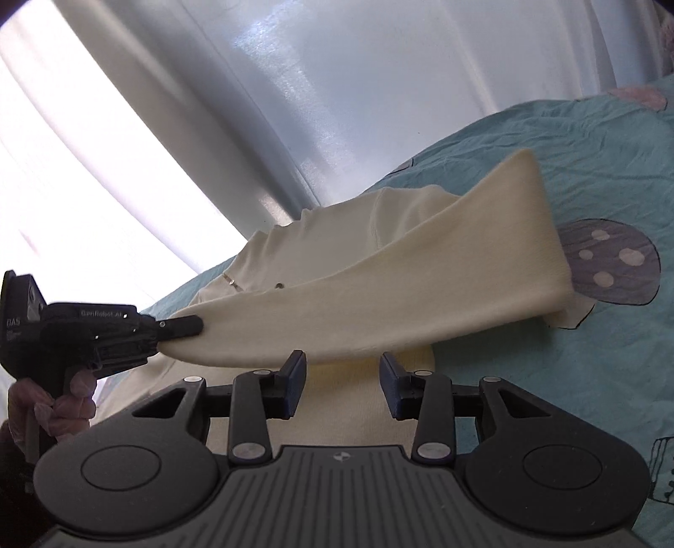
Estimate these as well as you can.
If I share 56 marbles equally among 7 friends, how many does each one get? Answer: Each friend gets 8 marbles.
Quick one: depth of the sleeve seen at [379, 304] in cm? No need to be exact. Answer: 18
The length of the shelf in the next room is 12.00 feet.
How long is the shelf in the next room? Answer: 12.00 feet
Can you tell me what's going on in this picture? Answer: A cream garment lies on a teal patterned sheet, with part of it stretched out by a black gripper on the left while another black gripper shows at the bottom.
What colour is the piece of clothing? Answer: Cream or off-white
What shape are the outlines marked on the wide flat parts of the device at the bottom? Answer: Round, like circles
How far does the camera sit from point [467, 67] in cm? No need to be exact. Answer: 35
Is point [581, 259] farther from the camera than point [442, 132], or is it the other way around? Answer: point [442, 132]
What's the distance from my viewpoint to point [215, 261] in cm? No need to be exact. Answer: 62
